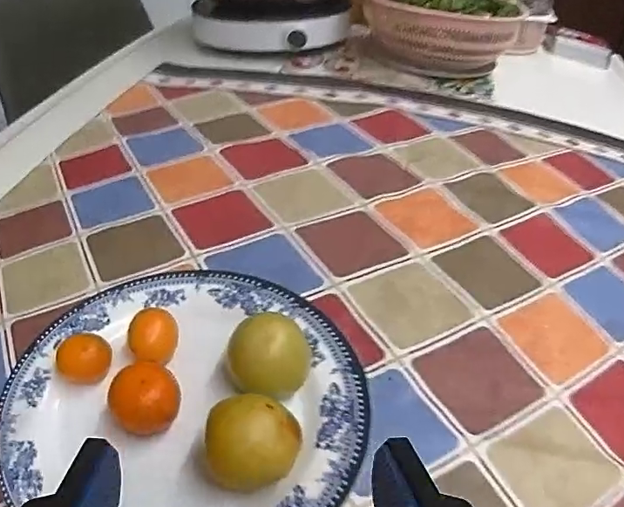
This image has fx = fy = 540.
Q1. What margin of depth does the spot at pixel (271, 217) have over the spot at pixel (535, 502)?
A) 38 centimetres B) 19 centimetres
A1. B

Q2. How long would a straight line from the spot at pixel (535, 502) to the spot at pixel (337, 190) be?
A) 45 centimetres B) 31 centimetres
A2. B

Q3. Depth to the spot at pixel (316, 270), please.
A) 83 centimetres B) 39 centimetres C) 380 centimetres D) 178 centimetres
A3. B

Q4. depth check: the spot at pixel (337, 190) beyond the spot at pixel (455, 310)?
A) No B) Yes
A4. B

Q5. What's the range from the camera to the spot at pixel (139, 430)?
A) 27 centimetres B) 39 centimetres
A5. A

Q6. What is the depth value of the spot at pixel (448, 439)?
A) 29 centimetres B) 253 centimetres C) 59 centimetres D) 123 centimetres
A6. A

